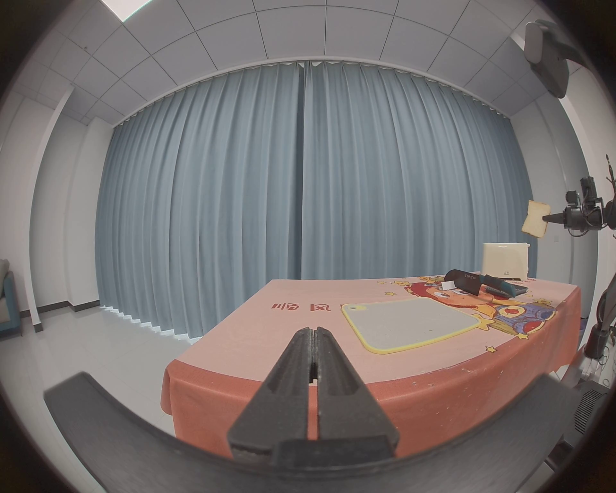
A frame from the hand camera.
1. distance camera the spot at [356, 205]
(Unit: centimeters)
~115.5 cm
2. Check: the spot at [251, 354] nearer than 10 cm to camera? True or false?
false
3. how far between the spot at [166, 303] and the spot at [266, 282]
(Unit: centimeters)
~109.6 cm
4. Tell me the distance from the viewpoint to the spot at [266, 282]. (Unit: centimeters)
~119.1 cm
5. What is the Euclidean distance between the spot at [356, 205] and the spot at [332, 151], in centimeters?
~46.6 cm
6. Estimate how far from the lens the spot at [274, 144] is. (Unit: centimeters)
~118.9 cm
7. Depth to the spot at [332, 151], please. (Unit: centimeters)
~115.7 cm
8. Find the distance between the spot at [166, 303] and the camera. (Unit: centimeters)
~126.8 cm
